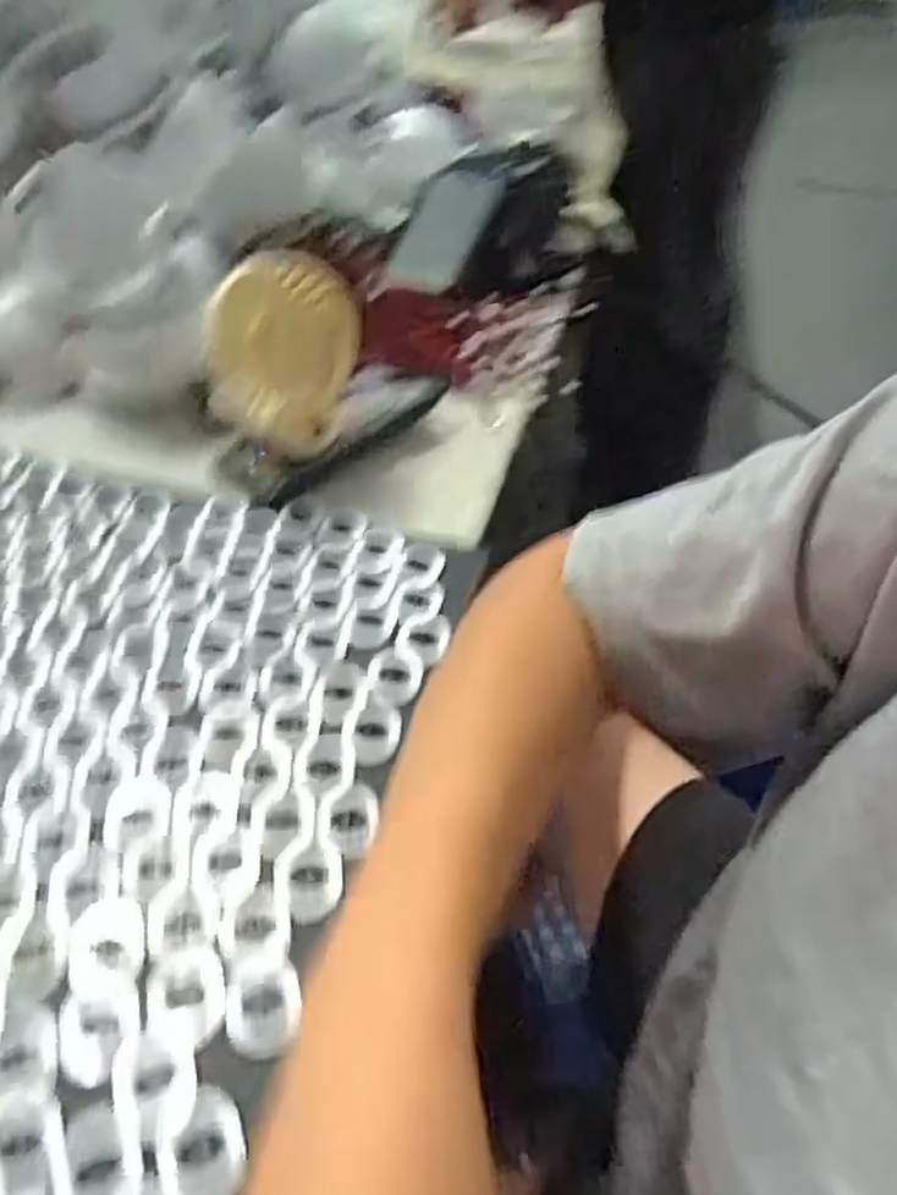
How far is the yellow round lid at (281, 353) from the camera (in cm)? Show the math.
Opposite edges: (288, 249), (289, 455)
Physical size ≈ 12.7 cm
Size in the image = sqrt((289 - 288)^2 + (455 - 249)^2) = 206 px
Focal length ≈ 840 px
Depth = focal length * physical size / size in the image = 840 * 12.7 / 206 = 51.8 cm
